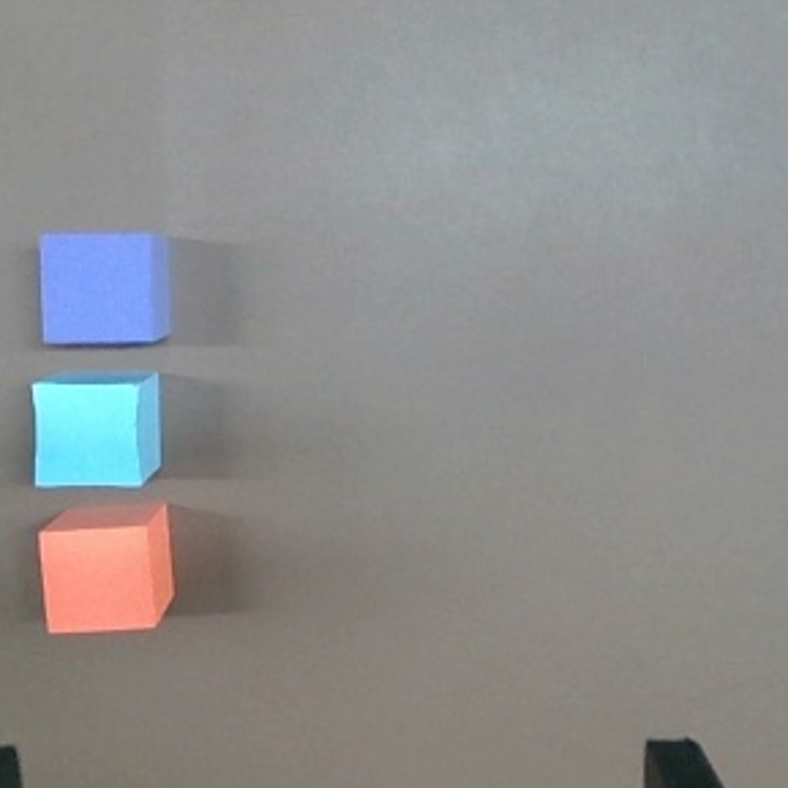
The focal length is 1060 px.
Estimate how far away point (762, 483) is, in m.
0.667
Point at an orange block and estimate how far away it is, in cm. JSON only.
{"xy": [104, 552], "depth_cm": 59.9}
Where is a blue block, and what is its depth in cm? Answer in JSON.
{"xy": [99, 421], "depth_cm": 58.6}
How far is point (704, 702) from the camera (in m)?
0.683
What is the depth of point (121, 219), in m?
0.636
